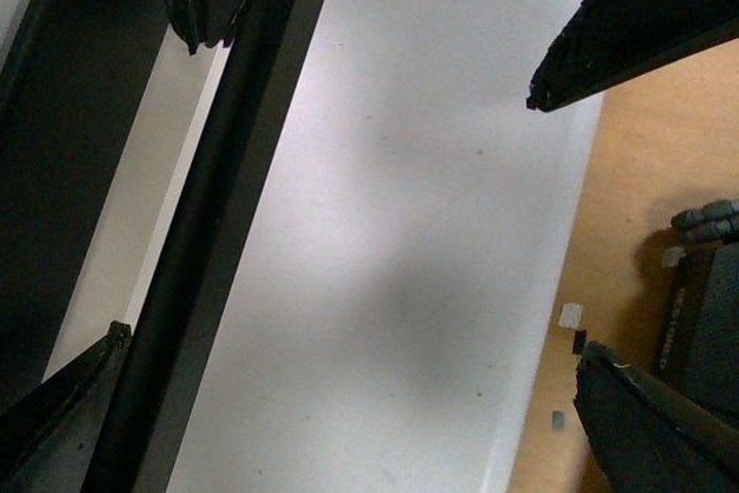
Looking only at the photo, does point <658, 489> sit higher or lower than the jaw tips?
lower
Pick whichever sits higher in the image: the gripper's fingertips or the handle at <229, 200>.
the handle at <229, 200>
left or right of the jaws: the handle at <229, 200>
left
